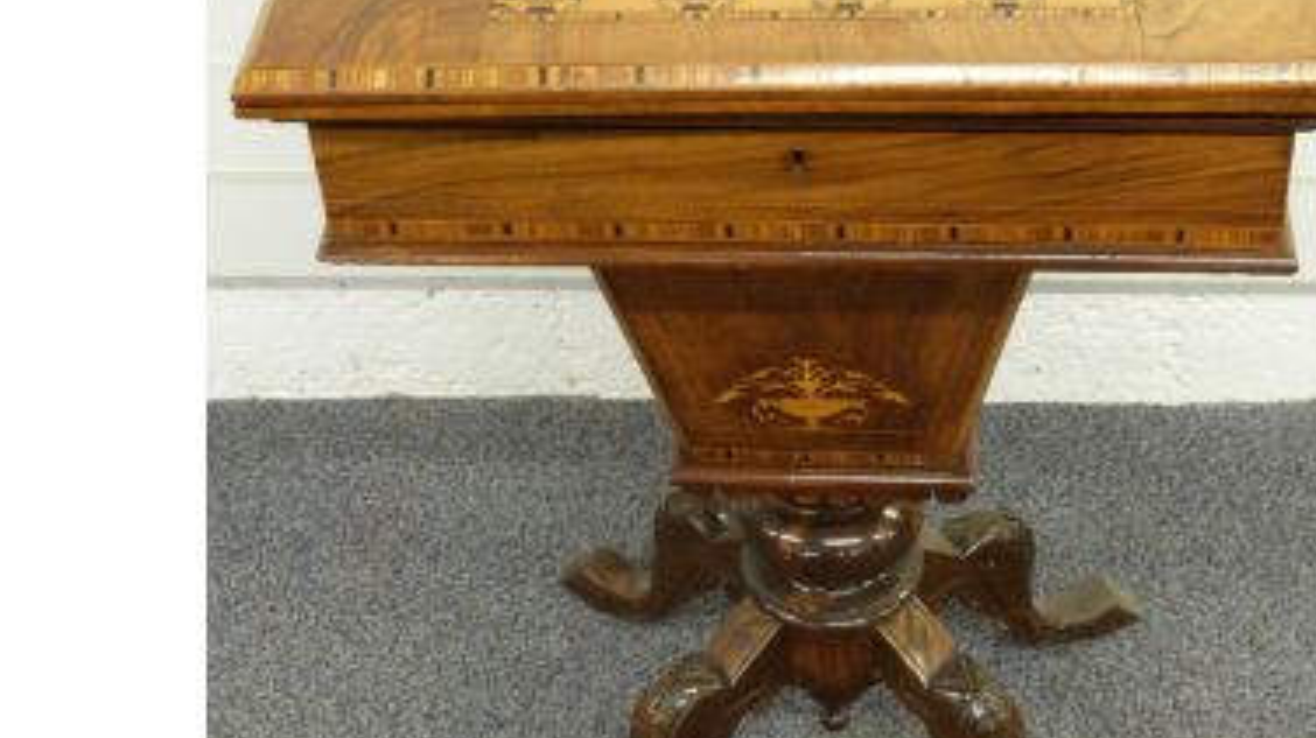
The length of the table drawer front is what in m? 0.51 metres
